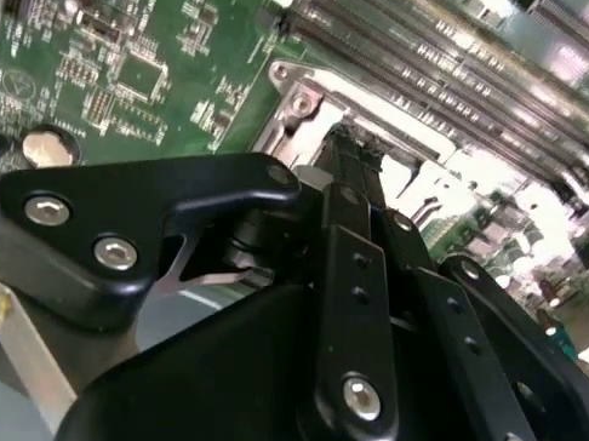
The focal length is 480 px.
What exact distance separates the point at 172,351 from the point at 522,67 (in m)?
0.161

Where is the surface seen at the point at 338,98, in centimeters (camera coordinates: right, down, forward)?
(1.7, -4.6, 18.0)

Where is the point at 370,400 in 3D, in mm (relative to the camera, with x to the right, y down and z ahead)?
(10, 24, 64)

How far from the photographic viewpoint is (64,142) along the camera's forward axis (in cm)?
19.5

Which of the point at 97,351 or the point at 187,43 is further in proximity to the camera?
the point at 187,43

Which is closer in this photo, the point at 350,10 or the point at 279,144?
the point at 350,10

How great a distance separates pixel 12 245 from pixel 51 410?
0.024 metres

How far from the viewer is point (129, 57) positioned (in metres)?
0.177

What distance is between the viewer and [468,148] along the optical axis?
0.191 metres

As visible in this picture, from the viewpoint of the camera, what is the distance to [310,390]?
6.3 centimetres

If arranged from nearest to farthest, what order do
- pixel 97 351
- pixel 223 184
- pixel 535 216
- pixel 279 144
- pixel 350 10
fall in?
pixel 97 351
pixel 223 184
pixel 350 10
pixel 279 144
pixel 535 216

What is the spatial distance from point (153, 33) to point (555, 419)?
0.166 metres

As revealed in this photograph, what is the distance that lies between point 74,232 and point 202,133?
5.05 inches

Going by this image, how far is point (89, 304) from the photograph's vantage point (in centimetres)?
6.9

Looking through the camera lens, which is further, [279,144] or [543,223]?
[543,223]

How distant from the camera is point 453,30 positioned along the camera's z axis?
6.42 inches

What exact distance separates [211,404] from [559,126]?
0.177 meters

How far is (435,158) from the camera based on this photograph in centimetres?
19.4

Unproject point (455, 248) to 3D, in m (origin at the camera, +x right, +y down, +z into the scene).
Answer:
(0.074, 0.013, 0.222)

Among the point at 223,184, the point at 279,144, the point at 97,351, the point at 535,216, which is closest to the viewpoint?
the point at 97,351

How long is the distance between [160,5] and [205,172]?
0.316 ft

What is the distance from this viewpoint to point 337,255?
90 millimetres

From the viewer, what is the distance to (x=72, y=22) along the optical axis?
0.170 m
